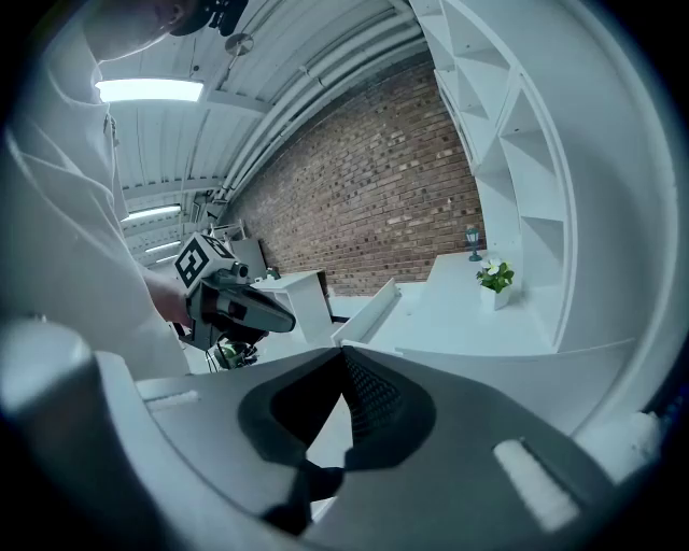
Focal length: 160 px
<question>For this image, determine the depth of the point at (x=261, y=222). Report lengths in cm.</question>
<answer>256.2 centimetres</answer>
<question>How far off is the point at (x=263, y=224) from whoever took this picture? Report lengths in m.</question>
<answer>2.536 metres</answer>
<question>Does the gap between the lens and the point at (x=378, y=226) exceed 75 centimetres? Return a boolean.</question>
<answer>true</answer>
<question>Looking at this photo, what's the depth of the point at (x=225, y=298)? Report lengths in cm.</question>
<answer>18.2 centimetres</answer>
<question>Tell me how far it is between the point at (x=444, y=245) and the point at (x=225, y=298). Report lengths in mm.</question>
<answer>1402 millimetres</answer>
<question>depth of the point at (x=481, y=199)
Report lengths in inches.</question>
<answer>32.8 inches</answer>
